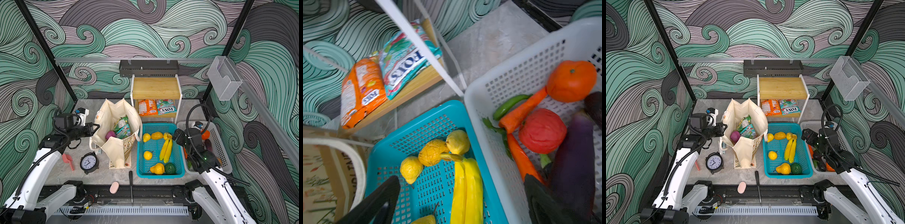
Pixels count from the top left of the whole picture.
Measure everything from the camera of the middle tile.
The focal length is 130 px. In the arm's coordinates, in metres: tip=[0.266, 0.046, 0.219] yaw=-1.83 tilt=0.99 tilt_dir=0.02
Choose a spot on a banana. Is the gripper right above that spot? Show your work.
Banana: at (469, 190)
Going straight down, the gripper lands at: (487, 180)
Offset right in the picture ~ -0.052 m
Offset up in the picture ~ -0.018 m
Picture right, in the arm's axes = (cos(yaw), sin(yaw)) = (cos(-1.83), sin(-1.83)) = (-0.256, -0.967)
Picture up, in the arm's axes = (-sin(yaw), cos(yaw)) = (0.967, -0.256)
Move = offset right * picture right + offset up * picture up = -0.052 * (-0.256, -0.967) + (-0.018) * (0.967, -0.256) = (-0.004, 0.055) m
Goal = tip + move = (0.266, 0.046) + (-0.004, 0.055) = (0.262, 0.101) m
Length of the move = sqrt((-0.004)**2 + 0.055**2) = 0.055 m
Lined up (within 0.02 m)? 0.055 >= 0.02, so no
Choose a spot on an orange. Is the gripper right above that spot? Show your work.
Orange: at (571, 80)
Going straight down, the gripper lands at: (487, 180)
Offset right in the picture ~ 0.154 m
Offset up in the picture ~ 0.141 m
Picture right, in the arm's axes = (cos(yaw), sin(yaw)) = (cos(-1.83), sin(-1.83)) = (-0.256, -0.967)
Picture up, in the arm's axes = (-sin(yaw), cos(yaw)) = (0.967, -0.256)
Move = offset right * picture right + offset up * picture up = 0.154 * (-0.256, -0.967) + 0.141 * (0.967, -0.256) = (0.097, -0.185) m
Goal = tip + move = (0.266, 0.046) + (0.097, -0.185) = (0.363, -0.139) m
Length of the move = sqrt(0.097**2 + (-0.185)**2) = 0.209 m
Lined up (within 0.02 m)? 0.209 >= 0.02, so no
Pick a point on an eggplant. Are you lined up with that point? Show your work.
Eggplant: at (575, 155)
Going straight down, the gripper lands at: (487, 180)
Offset right in the picture ~ 0.124 m
Offset up in the picture ~ 0.029 m
Picture right, in the arm's axes = (cos(yaw), sin(yaw)) = (cos(-1.83), sin(-1.83)) = (-0.256, -0.967)
Picture up, in the arm's axes = (-sin(yaw), cos(yaw)) = (0.967, -0.256)
Move = offset right * picture right + offset up * picture up = 0.124 * (-0.256, -0.967) + 0.029 * (0.967, -0.256) = (-0.004, -0.127) m
Goal = tip + move = (0.266, 0.046) + (-0.004, -0.127) = (0.262, -0.081) m
Length of the move = sqrt((-0.004)**2 + (-0.127)**2) = 0.127 m
Lined up (within 0.02 m)? 0.127 >= 0.02, so no
